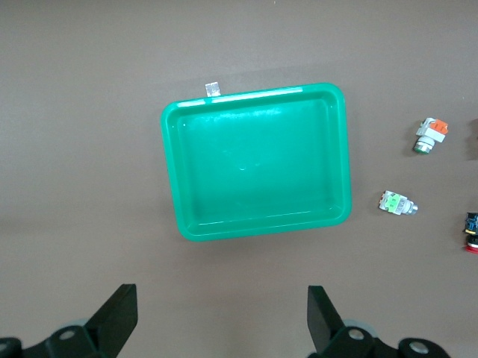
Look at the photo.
Question: Does the TCP fall short of the green tray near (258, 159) after 200 millimetres along its heading?
Answer: Yes.

Question: Need to align with the green tray: what's my horizontal and vertical correction?
Answer: That's 42 millimetres right and 70 millimetres up.

